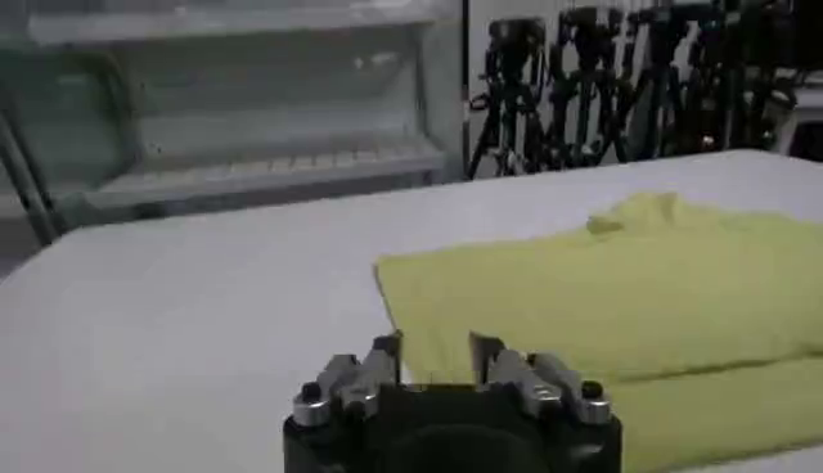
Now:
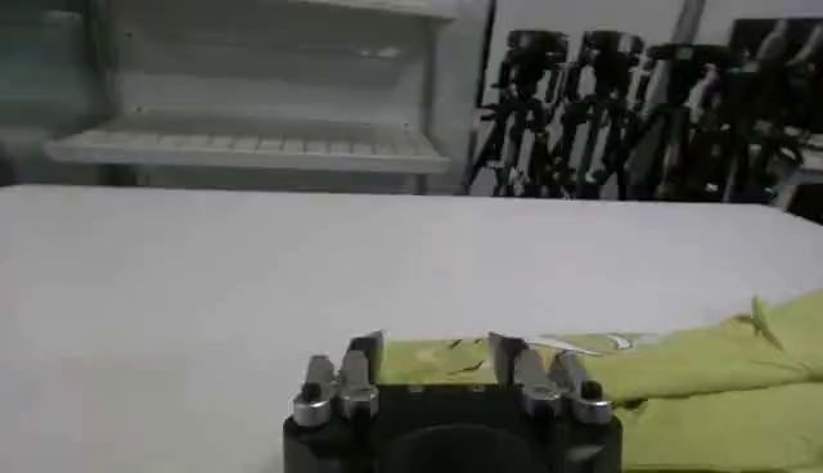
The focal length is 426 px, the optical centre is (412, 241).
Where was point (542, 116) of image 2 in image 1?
[530, 98]
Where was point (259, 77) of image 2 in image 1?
[262, 104]
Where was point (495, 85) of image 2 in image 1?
[483, 76]
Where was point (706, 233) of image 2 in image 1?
[687, 184]
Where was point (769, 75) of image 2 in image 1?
[751, 21]
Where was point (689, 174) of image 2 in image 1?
[684, 131]
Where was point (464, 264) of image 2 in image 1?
[462, 240]
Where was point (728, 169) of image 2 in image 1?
[725, 120]
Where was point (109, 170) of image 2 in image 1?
[143, 209]
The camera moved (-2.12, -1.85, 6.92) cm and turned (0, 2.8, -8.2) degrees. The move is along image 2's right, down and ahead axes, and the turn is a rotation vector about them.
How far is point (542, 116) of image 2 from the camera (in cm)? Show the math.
Match in image 1: (530, 98)
Lens distortion: small
Without the rotation = (530, 98) rotated by (0, -2.8, 8.2) degrees = (527, 116)
Disparity in x = 527 - 542 = -15 px
Pixels from centre = 527 - 412 = 115 px
Depth = (focal length * move right - pixels from centre * move ahead) / disparity = (426 * (-2.12) - 115 * 6.92) / (-15) = (-903.12 - 795.8) / (-15) = -1698.92 / (-15) = 113.3 cm
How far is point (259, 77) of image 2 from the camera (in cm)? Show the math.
Match in image 1: (262, 104)
Lens distortion: small
Without the rotation = (262, 104) rotated by (0, -2.8, 8.2) degrees = (260, 80)
Disparity in y = 80 - 77 = 3 px, too small to triangulate
Depth by eye ~ 124.8 cm
